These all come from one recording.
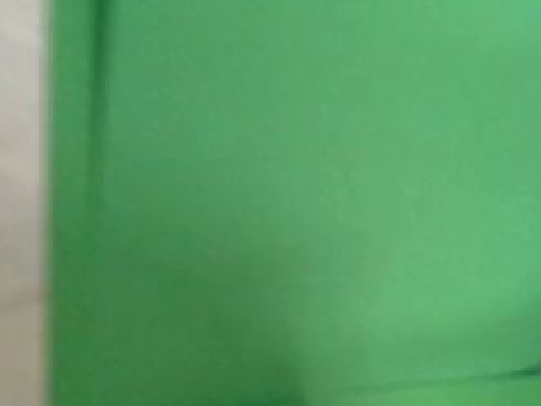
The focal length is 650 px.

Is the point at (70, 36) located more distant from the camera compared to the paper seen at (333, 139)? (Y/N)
N
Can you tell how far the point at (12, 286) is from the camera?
6.7 cm
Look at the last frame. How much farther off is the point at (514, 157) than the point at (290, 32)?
2.9 cm
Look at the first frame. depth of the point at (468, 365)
11.2 cm
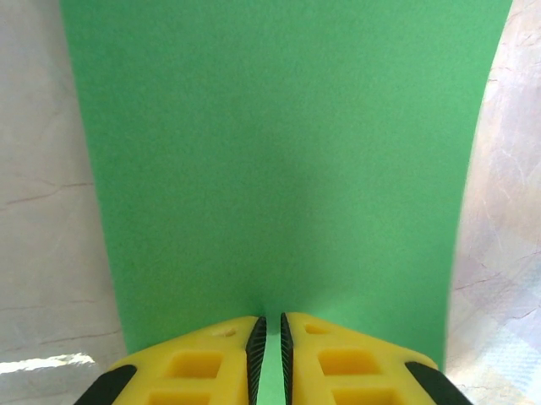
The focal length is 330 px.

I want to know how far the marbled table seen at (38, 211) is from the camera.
5.5 cm
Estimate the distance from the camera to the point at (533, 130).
11.0 cm
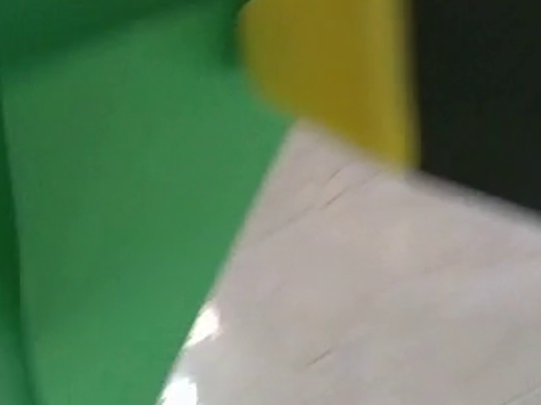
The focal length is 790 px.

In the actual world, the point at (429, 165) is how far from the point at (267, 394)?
8.0 cm
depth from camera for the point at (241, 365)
16.3 cm
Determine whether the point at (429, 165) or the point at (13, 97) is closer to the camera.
the point at (429, 165)
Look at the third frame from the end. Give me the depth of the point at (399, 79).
9.1 cm
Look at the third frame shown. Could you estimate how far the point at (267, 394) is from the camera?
16.8 cm
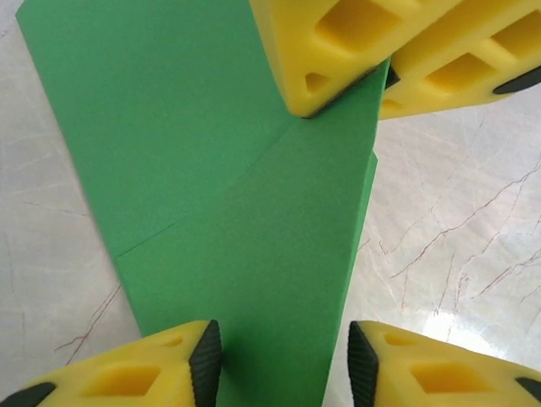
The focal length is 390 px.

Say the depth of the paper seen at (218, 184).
10.8 cm
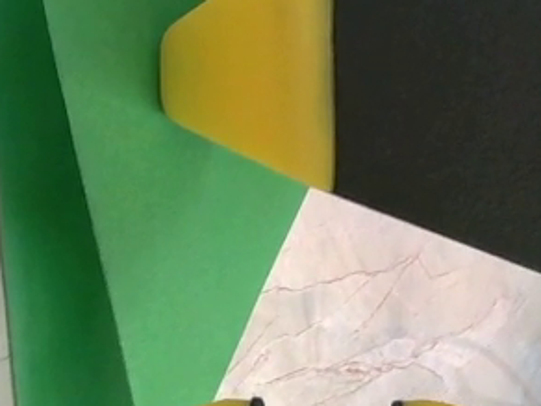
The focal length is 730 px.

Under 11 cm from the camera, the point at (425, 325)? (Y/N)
N
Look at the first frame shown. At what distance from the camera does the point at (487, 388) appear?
11.6 cm
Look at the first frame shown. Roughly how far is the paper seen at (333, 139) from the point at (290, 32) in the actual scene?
1.5 cm
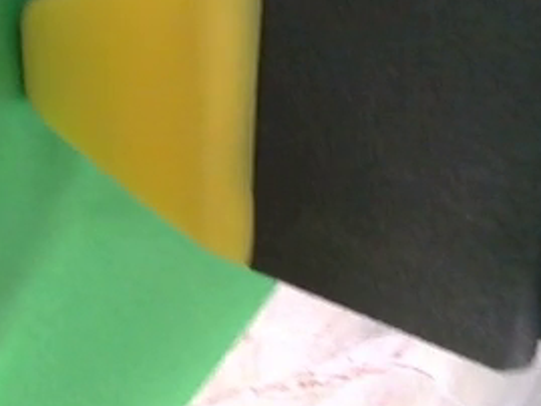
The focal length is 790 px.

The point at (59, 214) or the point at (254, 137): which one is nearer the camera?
the point at (254, 137)
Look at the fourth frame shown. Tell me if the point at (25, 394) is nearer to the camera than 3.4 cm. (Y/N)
N
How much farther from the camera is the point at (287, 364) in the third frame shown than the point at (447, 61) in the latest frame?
9.5 cm
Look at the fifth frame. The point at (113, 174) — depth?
12.9 cm
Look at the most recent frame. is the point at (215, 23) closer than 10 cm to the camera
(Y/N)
Y
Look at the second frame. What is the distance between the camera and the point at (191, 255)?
7.2 cm
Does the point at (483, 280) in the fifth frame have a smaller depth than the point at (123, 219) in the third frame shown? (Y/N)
N
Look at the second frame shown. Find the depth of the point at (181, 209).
6.6 cm
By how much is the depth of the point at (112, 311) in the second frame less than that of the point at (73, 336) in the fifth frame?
7.0 cm
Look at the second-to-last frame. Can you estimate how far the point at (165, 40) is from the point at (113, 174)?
2.5 cm
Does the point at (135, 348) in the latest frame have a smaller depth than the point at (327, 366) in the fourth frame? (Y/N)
N
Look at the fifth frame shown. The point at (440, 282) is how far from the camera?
26.7 cm
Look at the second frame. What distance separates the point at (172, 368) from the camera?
6.7 cm
